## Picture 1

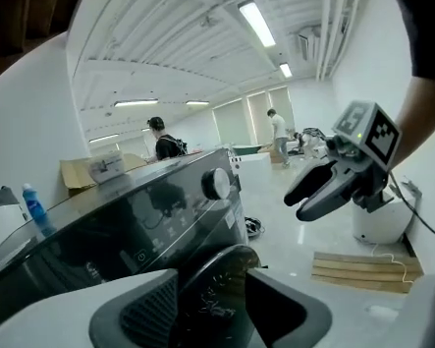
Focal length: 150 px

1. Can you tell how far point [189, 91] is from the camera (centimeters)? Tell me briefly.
Maybe 460.1 centimetres.
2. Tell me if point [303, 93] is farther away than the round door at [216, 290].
Yes.
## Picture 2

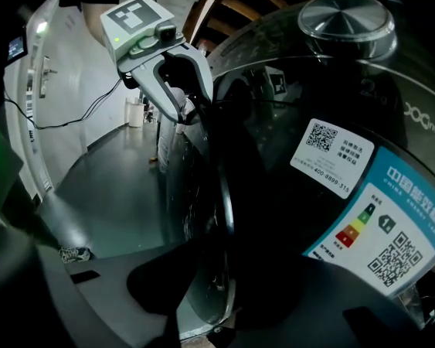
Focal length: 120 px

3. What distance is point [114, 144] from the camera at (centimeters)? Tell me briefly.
172.6 centimetres, roughly.
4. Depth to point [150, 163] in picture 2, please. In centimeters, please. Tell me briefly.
That's 145.7 centimetres.
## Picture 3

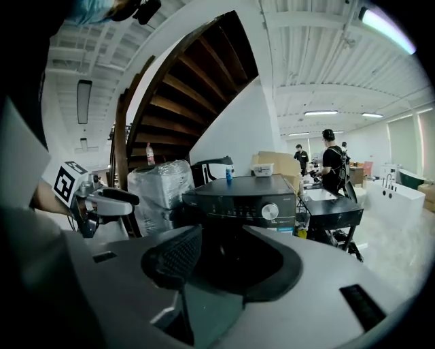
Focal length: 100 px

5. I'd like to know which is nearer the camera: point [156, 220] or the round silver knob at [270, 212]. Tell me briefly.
The round silver knob at [270, 212].
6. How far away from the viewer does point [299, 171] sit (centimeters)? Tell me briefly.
Roughly 95.7 centimetres from the viewpoint.
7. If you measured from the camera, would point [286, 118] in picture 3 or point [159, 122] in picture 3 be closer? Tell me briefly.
Point [159, 122] in picture 3 is closest.
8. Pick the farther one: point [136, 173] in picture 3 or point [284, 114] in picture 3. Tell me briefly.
The more distant is point [284, 114] in picture 3.
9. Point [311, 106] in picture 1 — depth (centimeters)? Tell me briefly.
Depth: 451.6 centimetres.
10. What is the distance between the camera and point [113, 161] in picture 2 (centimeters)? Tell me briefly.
128.2 centimetres, roughly.
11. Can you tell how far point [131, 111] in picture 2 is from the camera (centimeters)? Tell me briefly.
Estimated at 297.9 centimetres.
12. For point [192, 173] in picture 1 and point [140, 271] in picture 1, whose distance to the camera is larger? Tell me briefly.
Point [192, 173] in picture 1 is deeper.
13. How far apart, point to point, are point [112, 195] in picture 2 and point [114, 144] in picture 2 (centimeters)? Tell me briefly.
Just about 154.5 centimetres.
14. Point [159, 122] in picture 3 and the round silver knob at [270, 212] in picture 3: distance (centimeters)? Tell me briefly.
Close to 159.5 centimetres.
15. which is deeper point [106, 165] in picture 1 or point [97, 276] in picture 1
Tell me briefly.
Point [106, 165] in picture 1, by depth.
